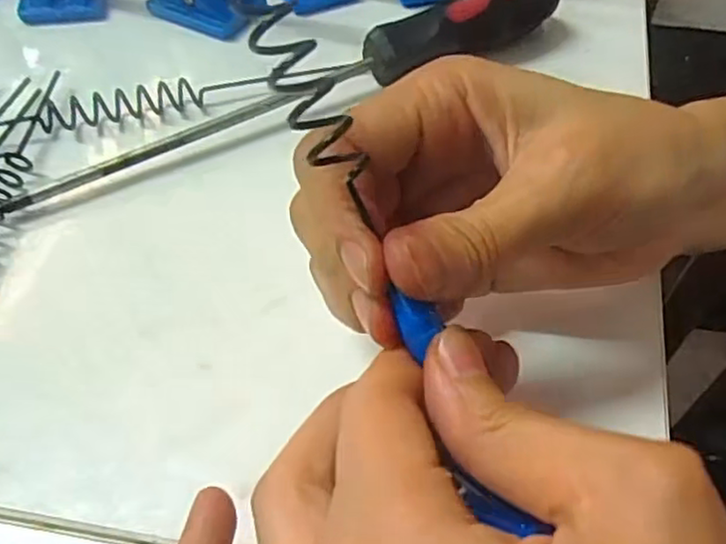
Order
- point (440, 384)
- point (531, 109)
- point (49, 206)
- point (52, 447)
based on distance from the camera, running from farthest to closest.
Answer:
point (49, 206) > point (52, 447) > point (531, 109) > point (440, 384)

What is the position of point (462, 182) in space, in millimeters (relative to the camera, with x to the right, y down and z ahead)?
(28, -25, 186)

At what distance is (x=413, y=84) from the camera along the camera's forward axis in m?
0.168

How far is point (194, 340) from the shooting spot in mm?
216

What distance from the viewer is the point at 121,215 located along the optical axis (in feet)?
0.804

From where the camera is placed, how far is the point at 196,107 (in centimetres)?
27.7

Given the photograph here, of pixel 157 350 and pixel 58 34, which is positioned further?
pixel 58 34

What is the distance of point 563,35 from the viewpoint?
0.998 feet

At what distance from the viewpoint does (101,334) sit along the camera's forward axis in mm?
219

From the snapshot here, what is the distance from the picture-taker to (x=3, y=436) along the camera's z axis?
0.199 meters

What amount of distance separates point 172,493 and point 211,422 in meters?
0.022

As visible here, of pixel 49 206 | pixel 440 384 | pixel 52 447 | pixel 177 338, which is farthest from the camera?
pixel 49 206

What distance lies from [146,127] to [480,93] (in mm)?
155

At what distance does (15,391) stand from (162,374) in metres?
0.041

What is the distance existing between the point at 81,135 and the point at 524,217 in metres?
0.191

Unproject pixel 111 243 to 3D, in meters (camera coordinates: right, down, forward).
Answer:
(-0.084, -0.010, 0.239)

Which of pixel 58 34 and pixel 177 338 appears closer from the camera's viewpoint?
pixel 177 338

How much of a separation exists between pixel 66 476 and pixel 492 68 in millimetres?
158

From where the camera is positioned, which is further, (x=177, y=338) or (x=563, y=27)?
(x=563, y=27)

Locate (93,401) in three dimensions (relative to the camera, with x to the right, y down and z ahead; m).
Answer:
(-0.077, 0.038, 0.205)

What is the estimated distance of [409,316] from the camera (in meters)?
0.143

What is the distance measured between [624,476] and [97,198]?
0.206m

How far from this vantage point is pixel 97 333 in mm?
219
